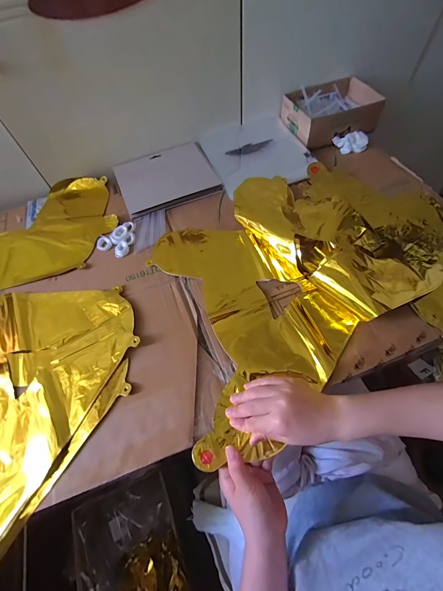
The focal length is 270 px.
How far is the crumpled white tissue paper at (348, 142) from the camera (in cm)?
60.4
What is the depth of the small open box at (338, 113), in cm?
64.0
